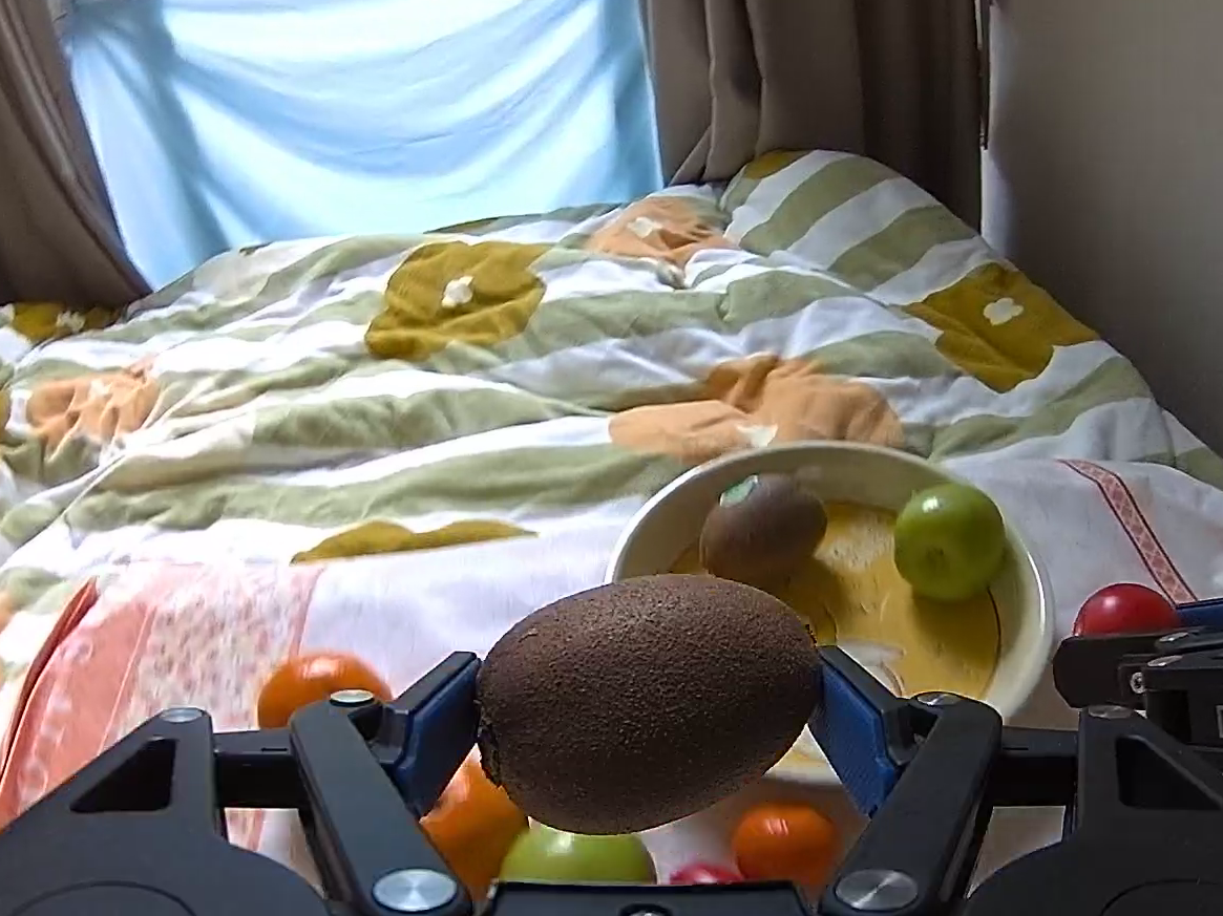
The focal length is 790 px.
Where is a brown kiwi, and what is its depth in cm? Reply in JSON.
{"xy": [632, 700], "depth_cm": 12.4}
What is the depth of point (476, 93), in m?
1.36
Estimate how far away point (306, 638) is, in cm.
38.3
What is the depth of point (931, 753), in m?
0.09
